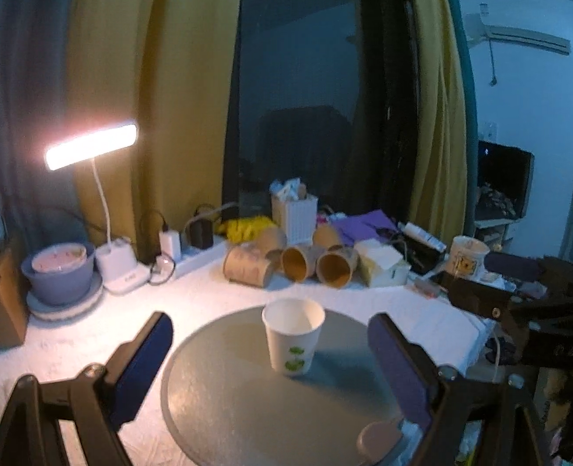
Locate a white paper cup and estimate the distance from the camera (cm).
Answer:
293,337, 26.9 centimeters
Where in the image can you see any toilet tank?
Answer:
not visible
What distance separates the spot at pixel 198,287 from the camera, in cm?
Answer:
49.6
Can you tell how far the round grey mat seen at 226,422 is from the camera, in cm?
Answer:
23.2
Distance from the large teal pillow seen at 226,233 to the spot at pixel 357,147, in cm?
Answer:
not found
